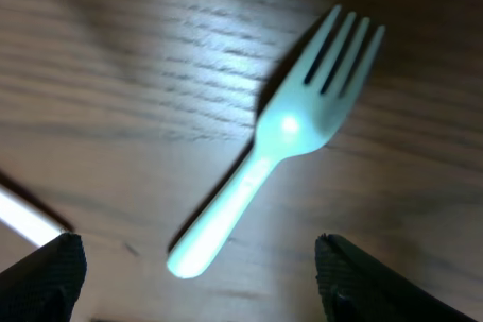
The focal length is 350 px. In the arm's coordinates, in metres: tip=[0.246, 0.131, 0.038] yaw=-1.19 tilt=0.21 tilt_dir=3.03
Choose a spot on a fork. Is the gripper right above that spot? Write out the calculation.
Fork: at (300, 120)
Going straight down, the gripper lands at: (206, 137)
Gap right in the picture ~ 0.030 m
Gap up in the picture ~ 0.021 m
Picture right, in the arm's axes = (cos(yaw), sin(yaw)) = (cos(-1.19), sin(-1.19)) = (0.372, -0.928)
Picture up, in the arm's axes = (-sin(yaw), cos(yaw)) = (0.928, 0.372)
Move = gap right * picture right + gap up * picture up = 0.030 * (0.372, -0.928) + 0.021 * (0.928, 0.372) = (0.031, -0.020) m
New position = tip + move = (0.246, 0.131) + (0.031, -0.020) = (0.277, 0.111) m
Length of the move = sqrt(0.031**2 + (-0.020)**2) = 0.037 m
Lined up (within 0.02 m)? 0.037 >= 0.02, so no
